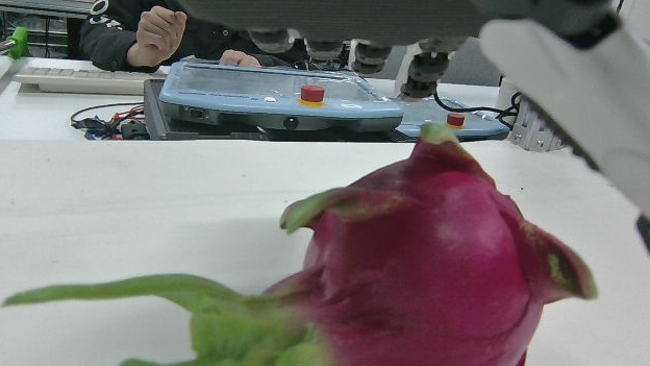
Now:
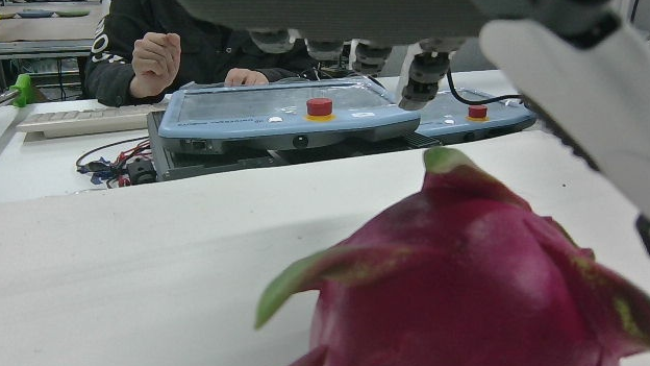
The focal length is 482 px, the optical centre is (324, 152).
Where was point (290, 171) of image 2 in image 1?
[280, 146]
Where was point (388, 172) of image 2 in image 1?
[368, 158]
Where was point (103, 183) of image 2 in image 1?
[97, 139]
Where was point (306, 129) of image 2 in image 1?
[298, 112]
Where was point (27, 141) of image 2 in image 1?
[22, 91]
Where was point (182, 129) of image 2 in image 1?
[182, 97]
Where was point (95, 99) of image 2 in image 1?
[89, 61]
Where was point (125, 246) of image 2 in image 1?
[130, 189]
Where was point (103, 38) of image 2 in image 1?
[104, 1]
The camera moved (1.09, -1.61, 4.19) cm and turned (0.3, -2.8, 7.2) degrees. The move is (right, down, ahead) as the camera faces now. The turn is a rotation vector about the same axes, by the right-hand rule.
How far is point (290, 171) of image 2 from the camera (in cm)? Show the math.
Same point in image 1: (280, 146)
Lens distortion: small
Corrected for the turn = (280, 146) rotated by (-0.3, 2.8, -7.2) degrees = (303, 153)
Parallax in y = 153 - 171 = -18 px
Pixels from centre = 153 - 152 = 1 px
Depth = (focal length * move down - pixels from centre * move ahead) / parallax = (482 * (-1.61) - 1 * 4.19) / (-18) = (-776.02 - 4.19) / (-18) = -780.21 / (-18) = 43.3 cm
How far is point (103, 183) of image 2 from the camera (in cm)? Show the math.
Same point in image 1: (97, 139)
Lens distortion: small
Corrected for the turn = (97, 139) rotated by (-0.3, 2.8, -7.2) degrees = (125, 168)
Parallax in x = 125 - 103 = 22 px
Pixels from centre = 125 - 324 = -199 px
Depth = (focal length * move right - pixels from centre * move ahead) / parallax = (482 * 1.09 - (-199) * 4.19) / 22 = (525.38 - (-833.81)) / 22 = 1359.19 / 22 = 61.8 cm
